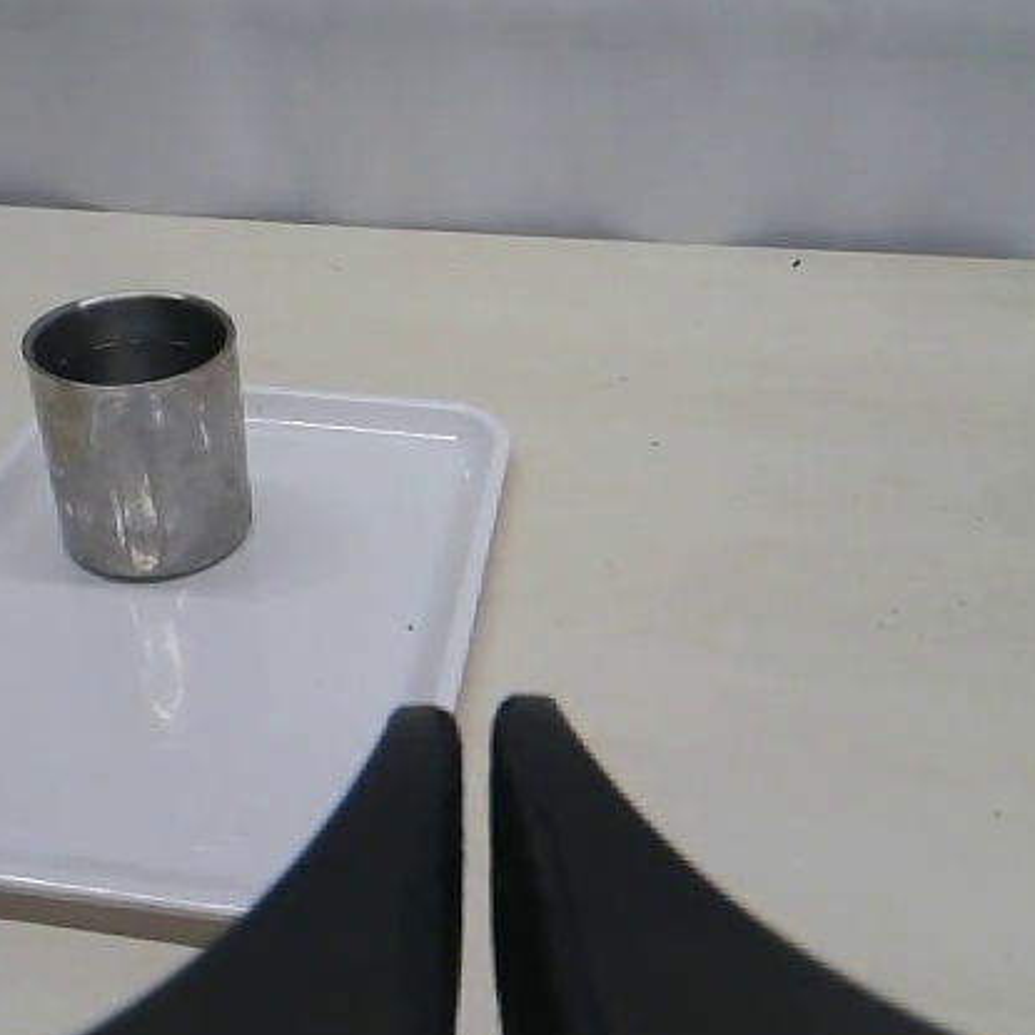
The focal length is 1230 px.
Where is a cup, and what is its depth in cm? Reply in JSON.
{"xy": [120, 427], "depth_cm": 39.7}
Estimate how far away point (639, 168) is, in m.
0.69
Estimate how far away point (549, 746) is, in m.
0.11
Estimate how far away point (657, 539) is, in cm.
45.7
